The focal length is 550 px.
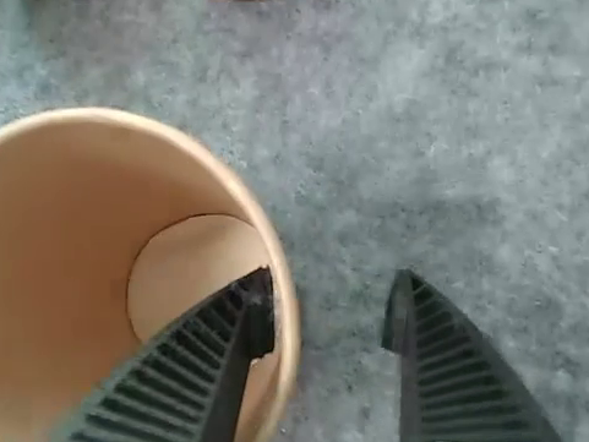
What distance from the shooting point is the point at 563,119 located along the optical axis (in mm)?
185

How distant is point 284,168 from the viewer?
20.2 cm

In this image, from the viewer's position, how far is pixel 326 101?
0.203 m

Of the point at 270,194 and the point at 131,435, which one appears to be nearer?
the point at 131,435

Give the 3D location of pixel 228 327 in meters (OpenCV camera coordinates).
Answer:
(-0.013, 0.021, 0.112)

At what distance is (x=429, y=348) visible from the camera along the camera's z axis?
0.342ft

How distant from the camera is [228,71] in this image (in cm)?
21.1

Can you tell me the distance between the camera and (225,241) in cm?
19.5

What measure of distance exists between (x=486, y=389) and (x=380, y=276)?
96 mm

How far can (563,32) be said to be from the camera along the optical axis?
0.624ft

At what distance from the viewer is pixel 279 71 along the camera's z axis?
8.19 inches

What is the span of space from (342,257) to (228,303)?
8.1 centimetres

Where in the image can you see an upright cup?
(61, 274)

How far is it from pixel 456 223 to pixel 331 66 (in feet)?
0.240

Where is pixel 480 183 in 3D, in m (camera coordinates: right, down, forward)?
(0.063, -0.013, 0.188)

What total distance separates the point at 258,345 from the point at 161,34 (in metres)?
0.146

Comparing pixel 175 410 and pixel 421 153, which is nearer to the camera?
pixel 175 410
